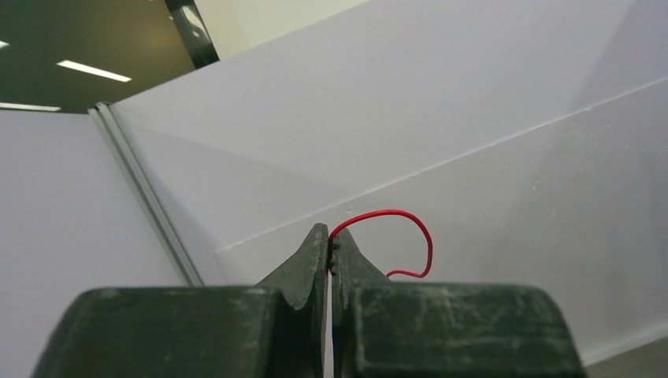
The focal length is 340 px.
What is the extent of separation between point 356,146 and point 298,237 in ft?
0.74

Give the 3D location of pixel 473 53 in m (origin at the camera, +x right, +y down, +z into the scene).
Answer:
(0.281, -0.277, 0.679)

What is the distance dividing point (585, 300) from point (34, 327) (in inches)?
41.09

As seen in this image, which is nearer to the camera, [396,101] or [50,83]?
[396,101]

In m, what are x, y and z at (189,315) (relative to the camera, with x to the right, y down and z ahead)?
(-0.014, 0.012, 0.033)

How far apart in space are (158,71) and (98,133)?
1.14 m

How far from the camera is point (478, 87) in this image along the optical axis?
69.3cm

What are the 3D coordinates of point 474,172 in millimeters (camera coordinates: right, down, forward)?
(300, -39, 724)

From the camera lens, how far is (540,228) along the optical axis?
0.76 m

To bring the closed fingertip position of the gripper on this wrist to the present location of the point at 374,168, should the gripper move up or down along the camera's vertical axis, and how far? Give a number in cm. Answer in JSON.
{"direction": "up", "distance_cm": 6.4}

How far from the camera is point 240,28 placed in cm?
162.2

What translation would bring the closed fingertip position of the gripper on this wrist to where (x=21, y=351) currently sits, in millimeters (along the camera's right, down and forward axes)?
(-374, 176, 258)

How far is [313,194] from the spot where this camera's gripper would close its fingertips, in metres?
0.57

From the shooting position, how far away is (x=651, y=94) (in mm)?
713

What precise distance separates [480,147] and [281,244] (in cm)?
46.8

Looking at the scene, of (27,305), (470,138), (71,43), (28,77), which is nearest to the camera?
(27,305)

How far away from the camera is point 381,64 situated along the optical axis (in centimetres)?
67.4

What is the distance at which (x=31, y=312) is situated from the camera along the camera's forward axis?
0.43m

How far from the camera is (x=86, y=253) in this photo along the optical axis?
0.53 metres

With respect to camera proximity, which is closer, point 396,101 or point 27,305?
point 27,305

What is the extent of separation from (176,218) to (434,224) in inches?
21.49

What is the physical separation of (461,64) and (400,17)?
0.15 metres

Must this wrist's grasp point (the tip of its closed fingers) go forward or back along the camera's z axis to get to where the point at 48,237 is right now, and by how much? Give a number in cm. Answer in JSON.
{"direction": "forward", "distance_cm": 33.5}

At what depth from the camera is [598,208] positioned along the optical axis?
2.471 ft

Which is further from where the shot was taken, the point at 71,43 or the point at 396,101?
the point at 71,43

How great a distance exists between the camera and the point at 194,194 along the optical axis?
699 mm

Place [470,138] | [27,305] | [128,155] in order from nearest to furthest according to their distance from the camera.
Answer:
1. [27,305]
2. [128,155]
3. [470,138]
